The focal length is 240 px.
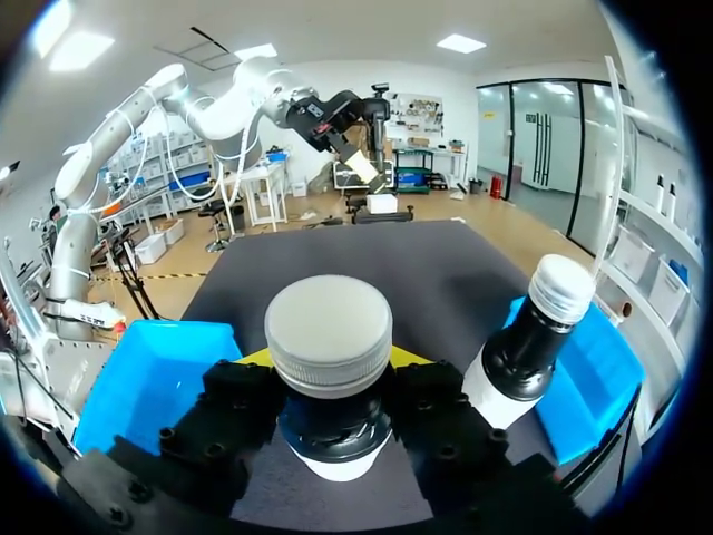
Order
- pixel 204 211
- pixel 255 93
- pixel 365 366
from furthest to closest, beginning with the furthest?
pixel 204 211 > pixel 255 93 > pixel 365 366

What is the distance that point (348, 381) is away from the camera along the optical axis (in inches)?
2.76

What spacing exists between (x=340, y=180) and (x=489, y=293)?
3.30m

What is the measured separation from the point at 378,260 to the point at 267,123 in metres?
4.01

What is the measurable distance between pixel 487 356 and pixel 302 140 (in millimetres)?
4169

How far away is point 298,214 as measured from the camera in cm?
300.1

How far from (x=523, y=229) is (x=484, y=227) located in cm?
65.8

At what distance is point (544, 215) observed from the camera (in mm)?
2601

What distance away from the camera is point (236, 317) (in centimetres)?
34.0

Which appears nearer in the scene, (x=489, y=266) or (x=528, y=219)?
(x=489, y=266)

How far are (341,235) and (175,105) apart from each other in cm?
61.8

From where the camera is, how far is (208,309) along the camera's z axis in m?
0.35

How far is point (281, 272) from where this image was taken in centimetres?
45.2

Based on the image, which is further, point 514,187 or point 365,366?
point 514,187

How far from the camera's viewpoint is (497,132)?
3.18 meters

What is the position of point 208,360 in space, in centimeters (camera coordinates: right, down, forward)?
(-17.4, 12.8, 24.9)

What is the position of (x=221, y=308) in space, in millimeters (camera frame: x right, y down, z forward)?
(-209, 80, 358)

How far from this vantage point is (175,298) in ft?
5.10

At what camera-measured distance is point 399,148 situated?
3.71 meters

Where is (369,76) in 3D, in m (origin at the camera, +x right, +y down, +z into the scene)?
(0.445, -3.237, 3.174)

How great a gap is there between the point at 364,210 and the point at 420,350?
228.5 cm

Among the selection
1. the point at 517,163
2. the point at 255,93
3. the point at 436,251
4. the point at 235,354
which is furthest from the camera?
the point at 517,163

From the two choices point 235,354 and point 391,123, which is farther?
point 391,123
